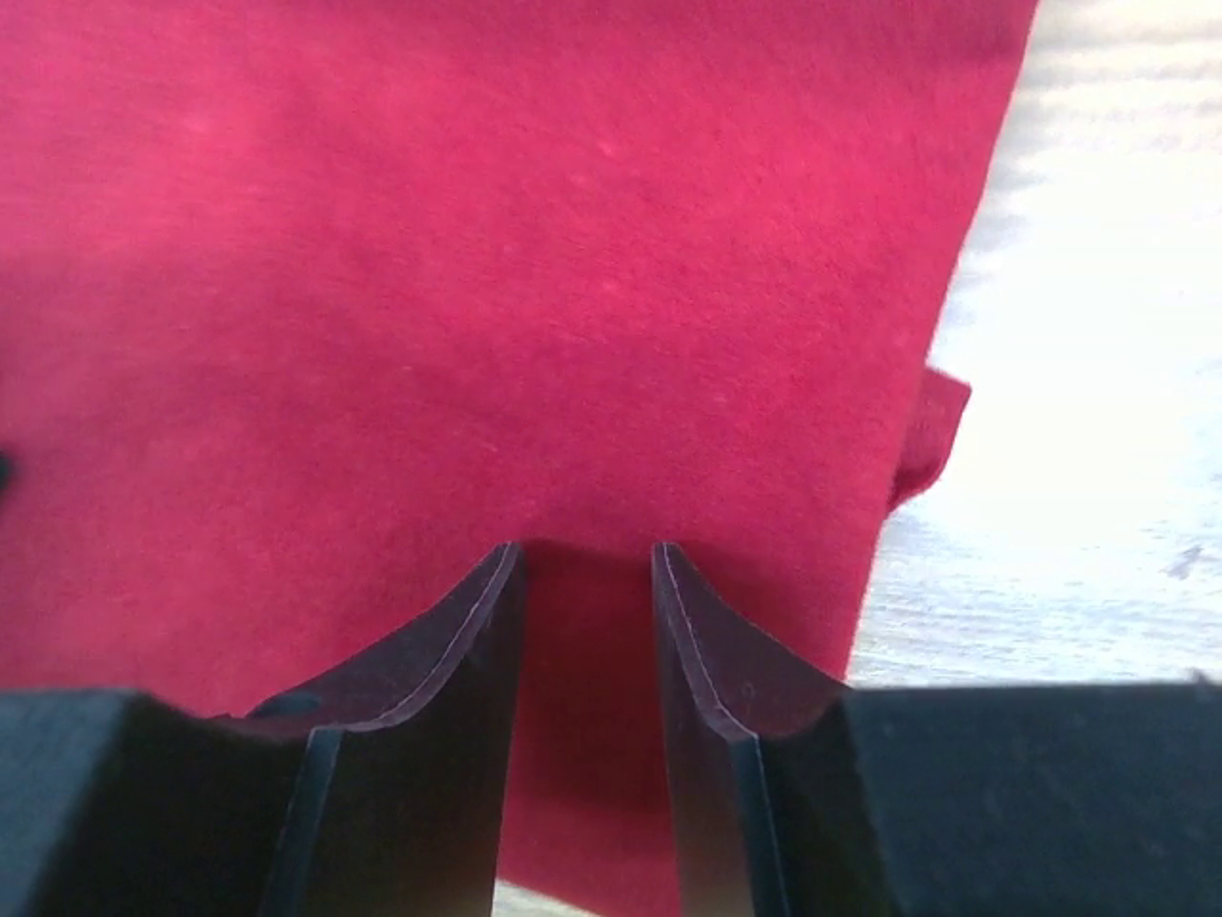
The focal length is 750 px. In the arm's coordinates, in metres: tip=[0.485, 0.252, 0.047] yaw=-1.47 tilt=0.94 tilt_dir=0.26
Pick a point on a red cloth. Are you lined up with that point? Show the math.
Red cloth: at (384, 291)
Going straight down, the gripper lands at: (588, 560)
Offset right in the picture ~ -0.043 m
Offset up in the picture ~ 0.057 m
Picture right, in the arm's axes = (cos(yaw), sin(yaw)) = (cos(-1.47), sin(-1.47)) = (0.101, -0.995)
Picture up, in the arm's axes = (-sin(yaw), cos(yaw)) = (0.995, 0.101)
Move = offset right * picture right + offset up * picture up = -0.043 * (0.101, -0.995) + 0.057 * (0.995, 0.101) = (0.052, 0.049) m
Target = tip + move = (0.485, 0.252) + (0.052, 0.049) = (0.537, 0.301) m
Length of the move = sqrt(0.052**2 + 0.049**2) = 0.071 m
Lined up (within 0.02 m)? 0.071 >= 0.02, so no
